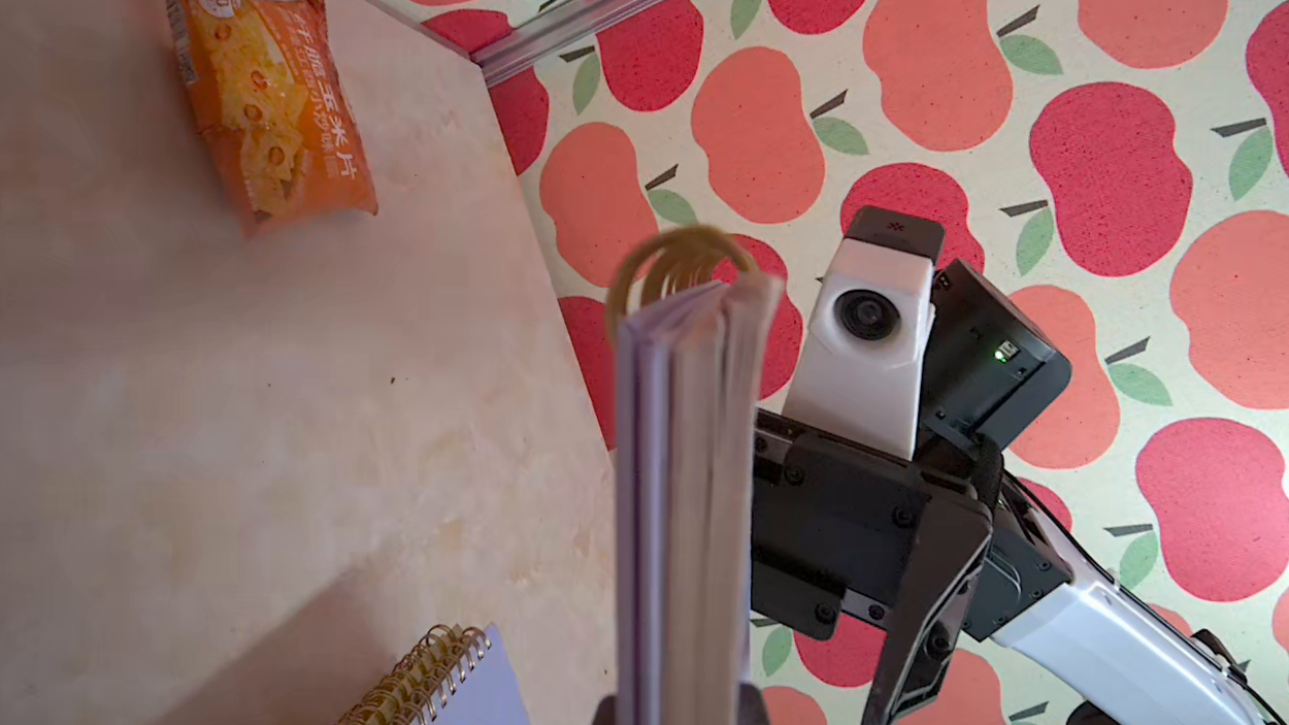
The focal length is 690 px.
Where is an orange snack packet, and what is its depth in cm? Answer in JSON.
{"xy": [277, 128], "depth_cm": 36.4}
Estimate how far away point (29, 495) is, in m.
0.24
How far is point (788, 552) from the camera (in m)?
0.25
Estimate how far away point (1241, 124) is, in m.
0.68
